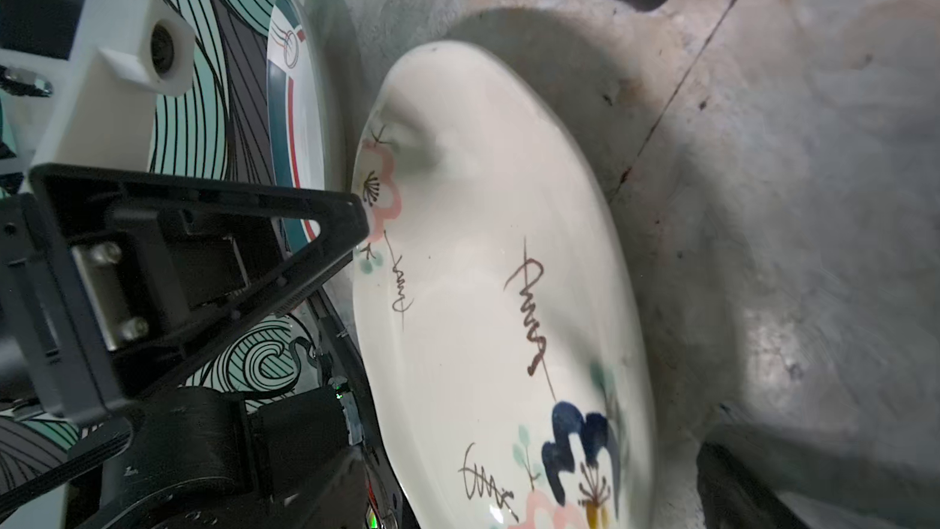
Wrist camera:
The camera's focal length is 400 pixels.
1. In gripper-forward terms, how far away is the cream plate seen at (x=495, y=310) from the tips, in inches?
2.3 inches
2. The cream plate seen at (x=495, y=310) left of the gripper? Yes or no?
Yes
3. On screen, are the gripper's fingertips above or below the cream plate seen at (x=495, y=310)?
Below
